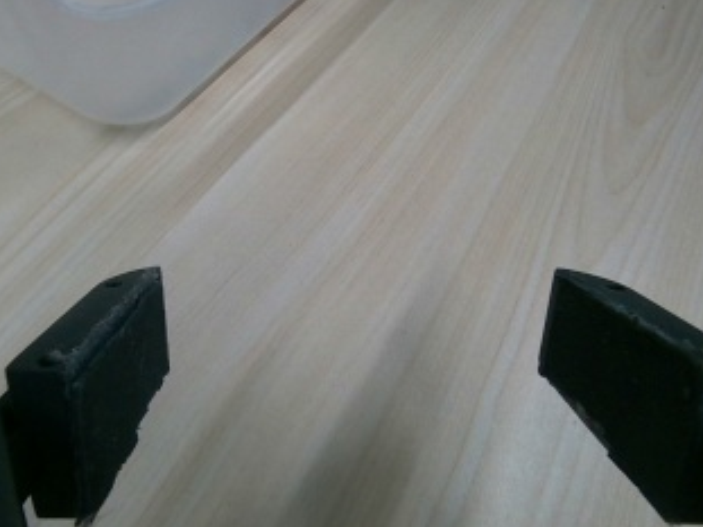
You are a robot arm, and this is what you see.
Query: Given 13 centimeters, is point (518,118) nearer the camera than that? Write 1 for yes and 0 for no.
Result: 0
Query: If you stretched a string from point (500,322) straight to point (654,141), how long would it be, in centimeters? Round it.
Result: About 12 centimeters apart.
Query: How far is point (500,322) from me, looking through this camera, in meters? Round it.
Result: 0.16 meters, roughly.
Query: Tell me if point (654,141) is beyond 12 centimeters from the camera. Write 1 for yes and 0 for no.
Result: 1
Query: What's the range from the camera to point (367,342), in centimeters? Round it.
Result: 14 centimeters from the camera.
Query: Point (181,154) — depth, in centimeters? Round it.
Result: I'd estimate 17 centimeters.
